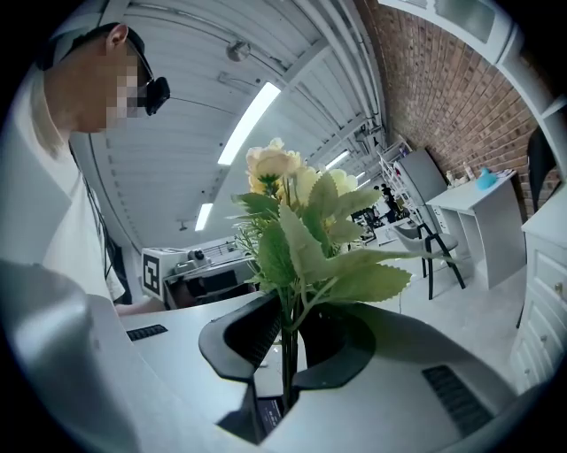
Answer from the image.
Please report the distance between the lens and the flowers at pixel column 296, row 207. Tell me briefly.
0.11 m.

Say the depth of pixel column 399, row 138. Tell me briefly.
2.10 m, roughly.

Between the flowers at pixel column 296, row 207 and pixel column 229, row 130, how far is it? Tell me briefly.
approx 2.15 m

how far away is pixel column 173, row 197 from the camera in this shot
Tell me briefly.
2.04 m from the camera.

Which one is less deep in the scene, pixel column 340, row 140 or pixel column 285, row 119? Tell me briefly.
Looks like pixel column 285, row 119.

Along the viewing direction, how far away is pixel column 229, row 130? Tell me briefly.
1.56 m, roughly.

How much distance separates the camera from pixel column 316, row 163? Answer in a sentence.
It's about 3.11 m away.

